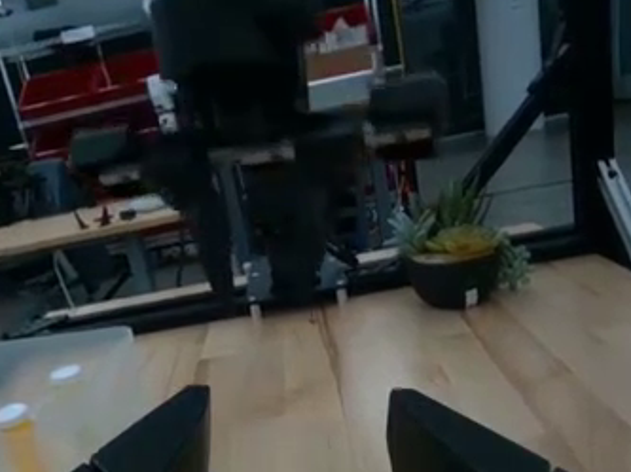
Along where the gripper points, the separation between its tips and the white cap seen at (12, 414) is 31.3 centimetres.
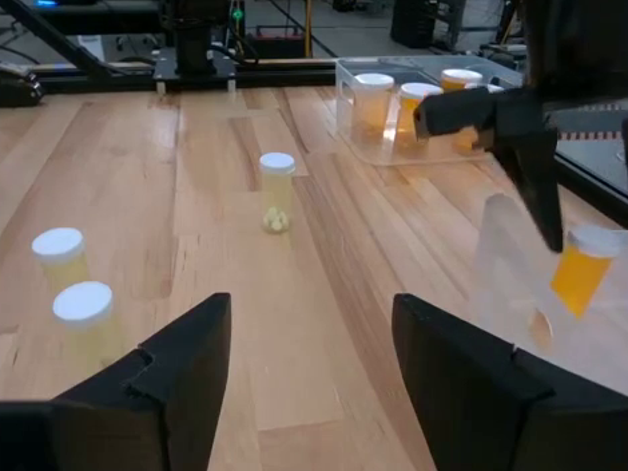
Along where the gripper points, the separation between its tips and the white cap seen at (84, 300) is 8.5 centimetres.
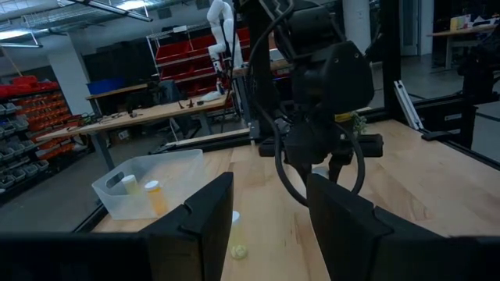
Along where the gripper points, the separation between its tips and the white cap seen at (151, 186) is 31.1 centimetres.
